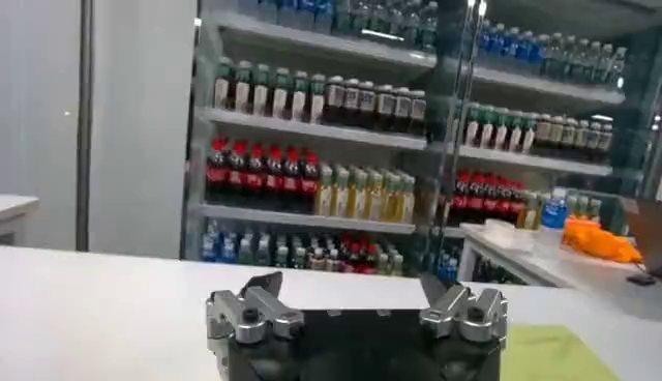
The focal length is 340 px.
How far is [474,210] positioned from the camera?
59.96 inches

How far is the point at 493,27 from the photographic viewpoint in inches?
57.92

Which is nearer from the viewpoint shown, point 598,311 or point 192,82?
point 598,311

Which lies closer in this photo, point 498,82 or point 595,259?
point 595,259

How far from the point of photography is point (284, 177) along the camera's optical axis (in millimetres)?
1331

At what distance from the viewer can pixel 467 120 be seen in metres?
1.471

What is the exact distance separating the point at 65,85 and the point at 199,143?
95.2cm

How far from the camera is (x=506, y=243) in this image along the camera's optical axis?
1109 millimetres

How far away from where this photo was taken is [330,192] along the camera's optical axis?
137.2 centimetres

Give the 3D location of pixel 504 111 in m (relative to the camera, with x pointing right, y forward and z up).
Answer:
(0.760, 1.500, 0.369)

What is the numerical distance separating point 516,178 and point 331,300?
5.389ft

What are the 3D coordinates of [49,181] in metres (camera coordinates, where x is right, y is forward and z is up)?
(-1.401, 1.676, 0.065)

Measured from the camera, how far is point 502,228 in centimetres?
120.0

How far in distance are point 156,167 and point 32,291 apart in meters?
1.401

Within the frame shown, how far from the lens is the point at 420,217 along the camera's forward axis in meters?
1.413

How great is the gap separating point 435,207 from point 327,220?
16.93 inches

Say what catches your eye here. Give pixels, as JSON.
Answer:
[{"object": "T-shirt", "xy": [553, 354]}]

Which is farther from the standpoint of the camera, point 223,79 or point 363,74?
point 363,74
